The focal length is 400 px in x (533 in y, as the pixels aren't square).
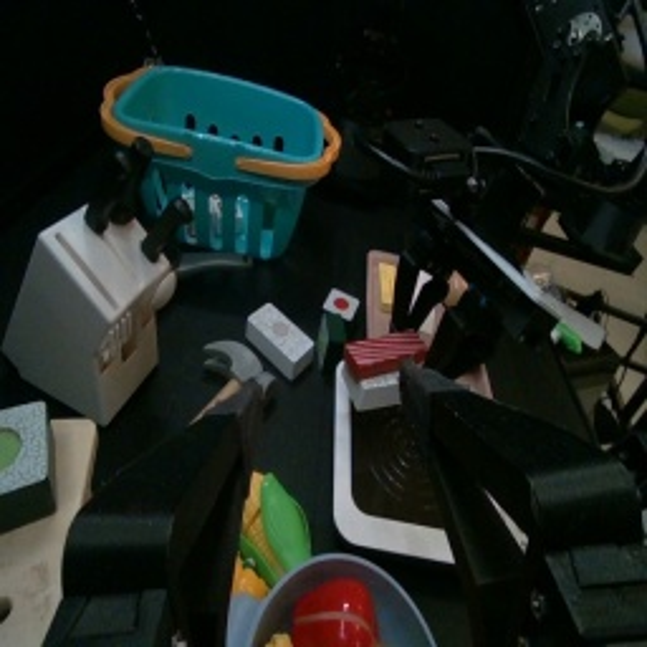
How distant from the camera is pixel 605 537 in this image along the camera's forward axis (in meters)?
0.072

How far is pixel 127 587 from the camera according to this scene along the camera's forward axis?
68mm

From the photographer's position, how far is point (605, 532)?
7.2 cm

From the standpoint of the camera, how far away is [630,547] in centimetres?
7.2

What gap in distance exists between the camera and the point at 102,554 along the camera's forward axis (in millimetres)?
68

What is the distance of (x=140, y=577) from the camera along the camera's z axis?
0.224 feet
